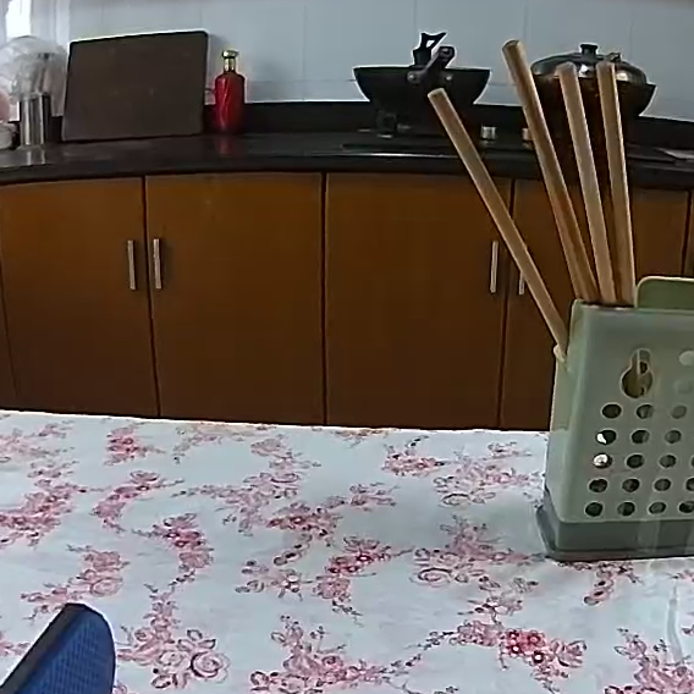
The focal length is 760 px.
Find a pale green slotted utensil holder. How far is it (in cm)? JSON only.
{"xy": [671, 392], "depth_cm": 35.5}
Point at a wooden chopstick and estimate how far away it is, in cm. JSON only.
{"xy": [535, 111], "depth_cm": 29.6}
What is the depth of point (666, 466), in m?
0.373
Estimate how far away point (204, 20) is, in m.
1.803
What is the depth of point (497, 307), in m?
1.526
